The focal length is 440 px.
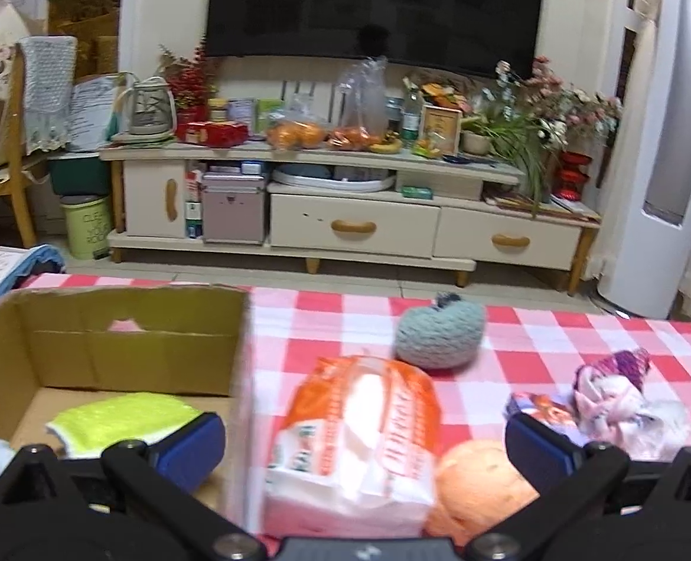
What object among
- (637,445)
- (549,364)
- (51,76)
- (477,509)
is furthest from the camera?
(51,76)

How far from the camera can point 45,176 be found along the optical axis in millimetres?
1315

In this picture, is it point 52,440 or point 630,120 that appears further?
point 630,120

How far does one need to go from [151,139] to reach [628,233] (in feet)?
5.302

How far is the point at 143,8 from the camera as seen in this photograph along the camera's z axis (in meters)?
1.285

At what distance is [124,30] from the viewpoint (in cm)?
131.3

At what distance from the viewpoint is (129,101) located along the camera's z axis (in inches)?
51.34

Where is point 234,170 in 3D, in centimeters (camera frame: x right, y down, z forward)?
(-34.1, -33.9, 129.3)

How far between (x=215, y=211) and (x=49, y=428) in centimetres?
117.5

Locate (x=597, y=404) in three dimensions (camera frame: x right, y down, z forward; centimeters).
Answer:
(19.2, 9.2, 28.7)

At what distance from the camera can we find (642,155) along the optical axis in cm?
116.6

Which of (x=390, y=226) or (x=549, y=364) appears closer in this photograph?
(x=549, y=364)

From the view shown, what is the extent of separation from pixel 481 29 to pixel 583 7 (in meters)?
0.450

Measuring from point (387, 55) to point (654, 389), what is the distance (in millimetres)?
1317

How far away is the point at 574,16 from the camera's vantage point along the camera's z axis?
1.253 meters

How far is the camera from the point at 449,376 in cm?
38.8

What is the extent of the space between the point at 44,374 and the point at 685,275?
5.715ft

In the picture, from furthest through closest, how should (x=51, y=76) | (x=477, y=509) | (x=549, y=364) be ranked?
(x=51, y=76) > (x=549, y=364) > (x=477, y=509)

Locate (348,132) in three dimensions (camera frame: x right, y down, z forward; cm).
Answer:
(0.6, -44.6, 127.4)

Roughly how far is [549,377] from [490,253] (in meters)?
1.059

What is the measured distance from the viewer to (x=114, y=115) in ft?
4.529

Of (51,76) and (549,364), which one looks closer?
(549,364)

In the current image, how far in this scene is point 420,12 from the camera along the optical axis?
1266 mm
